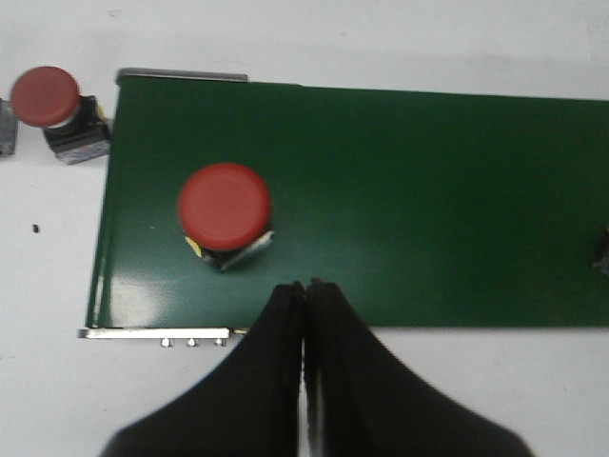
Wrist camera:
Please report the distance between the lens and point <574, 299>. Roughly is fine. It's roughly 27 centimeters from the lens.
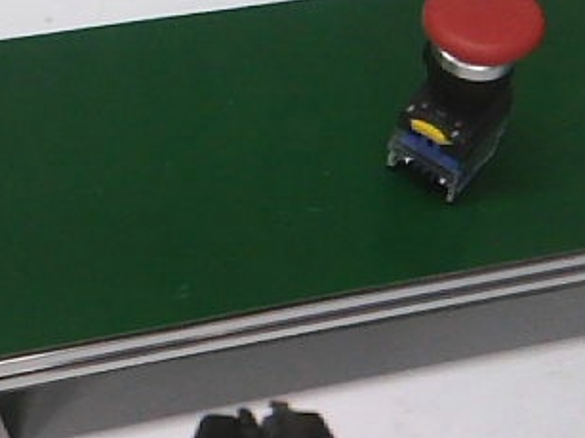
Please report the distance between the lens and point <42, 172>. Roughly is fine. It's roughly 35 centimeters from the lens.
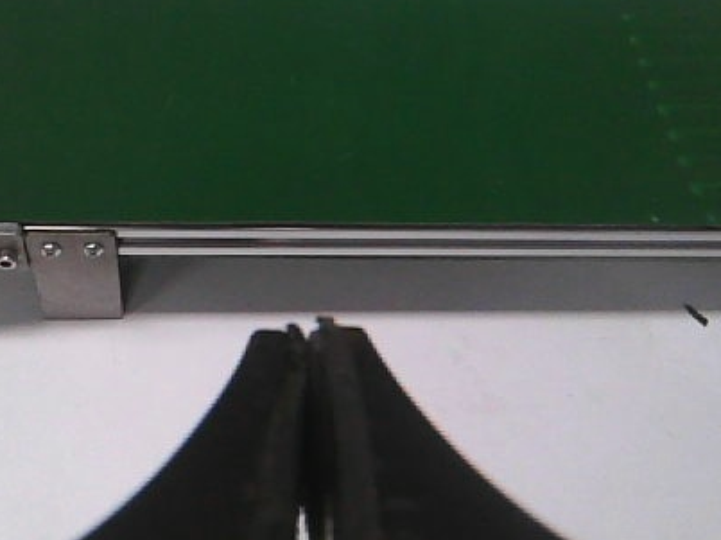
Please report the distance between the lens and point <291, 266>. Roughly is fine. It's roughly 41 centimeters from the lens.
